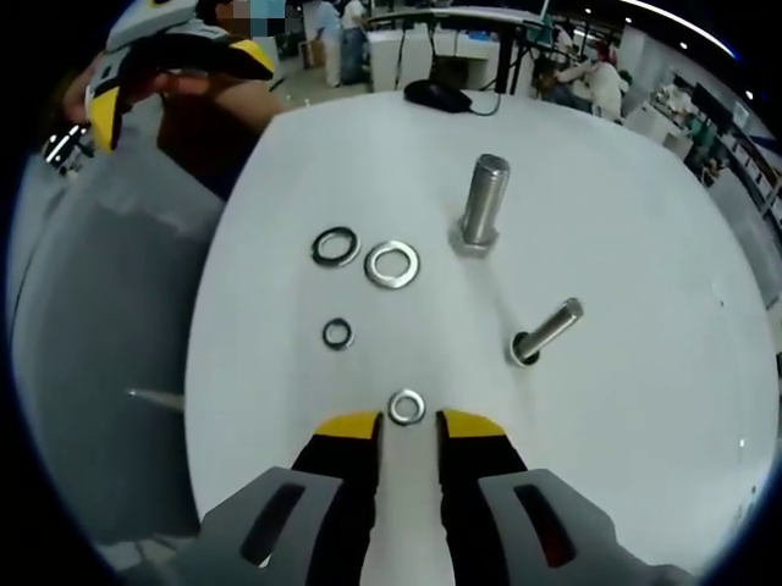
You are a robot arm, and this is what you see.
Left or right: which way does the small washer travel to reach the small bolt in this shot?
right
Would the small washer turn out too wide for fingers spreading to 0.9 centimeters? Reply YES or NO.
YES
